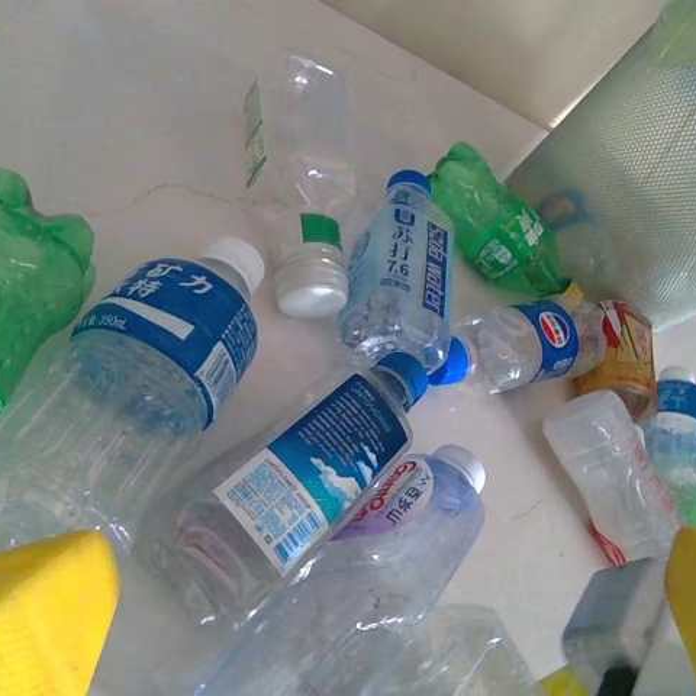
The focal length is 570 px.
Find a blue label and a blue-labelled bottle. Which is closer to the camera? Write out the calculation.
Blue label: pixel (171, 305), depth ≈ 21.6 cm
Blue-labelled bottle: pixel (79, 456), depth ≈ 18.0 cm
Compare the depths: 18.0 < 21.6
Closer to the camera: blue-labelled bottle
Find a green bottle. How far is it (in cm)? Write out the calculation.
Pixel: (503, 238)
Opposite edges: (467, 257), (524, 203)
Apparent size = √((524 − 467)² + (257 − 203)²) = 79 px
Actual size ≈ 5.8 cm
Depth = focal length × actual size ÷ apparent size = 570 × 5.8 ÷ 79 = 41.8 cm
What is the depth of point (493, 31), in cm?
61.8
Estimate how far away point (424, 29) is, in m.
0.606
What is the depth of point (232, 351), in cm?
22.9
